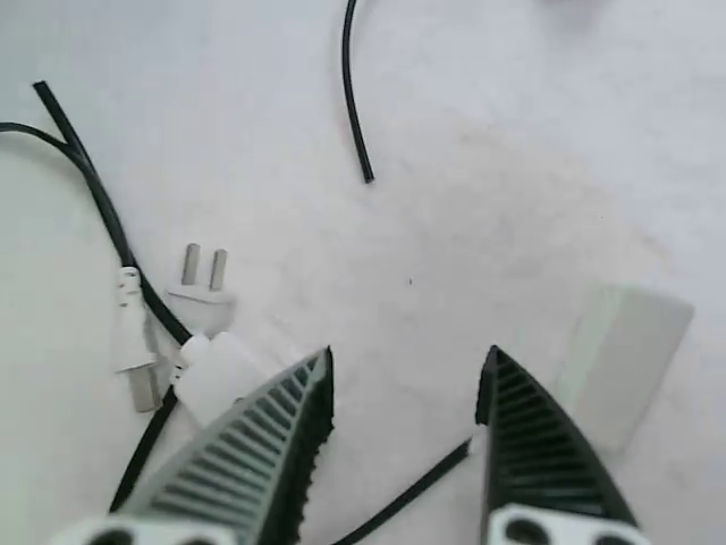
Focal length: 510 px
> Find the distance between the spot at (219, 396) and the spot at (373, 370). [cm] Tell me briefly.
About 4.9 cm, straight-line.
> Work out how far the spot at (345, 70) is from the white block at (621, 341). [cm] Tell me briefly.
It's about 12.1 cm.
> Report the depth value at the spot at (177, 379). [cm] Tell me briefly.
Around 17.2 cm.
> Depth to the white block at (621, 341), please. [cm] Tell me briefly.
It's about 15.6 cm away.
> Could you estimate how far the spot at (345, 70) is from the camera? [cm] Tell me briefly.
Around 17.1 cm.
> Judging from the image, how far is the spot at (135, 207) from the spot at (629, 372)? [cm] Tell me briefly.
About 16.8 cm apart.
